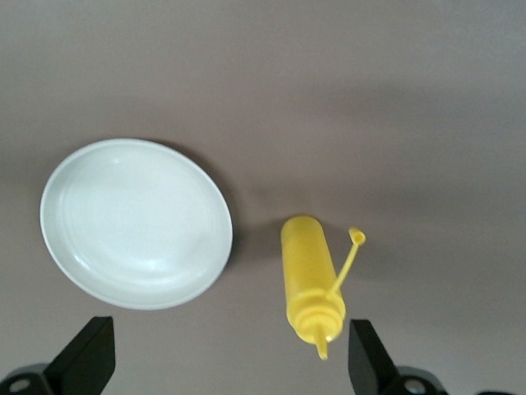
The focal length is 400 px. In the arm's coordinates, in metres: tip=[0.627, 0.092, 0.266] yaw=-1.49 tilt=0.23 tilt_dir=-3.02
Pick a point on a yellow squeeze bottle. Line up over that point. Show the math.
Yellow squeeze bottle: pixel (316, 305)
Where the gripper would land: (246, 150)
Offset right in the image: about 0.055 m
Offset up in the image: about -0.086 m
Image right, in the arm's axes = (cos(yaw), sin(yaw)) = (cos(-1.49), sin(-1.49)) = (0.081, -0.997)
Image up, in the arm's axes = (-sin(yaw), cos(yaw)) = (0.997, 0.081)
Move = offset right * image right + offset up * image up = 0.055 * (0.081, -0.997) + (-0.086) * (0.997, 0.081) = (-0.081, -0.062) m
Target = tip + move = (0.627, 0.092) + (-0.081, -0.062) = (0.546, 0.030) m
Distance to move = sqrt((-0.081)^2 + (-0.062)^2) = 0.102 m
Lined up before moving (within 0.02 m)? 0.102 >= 0.02, so no
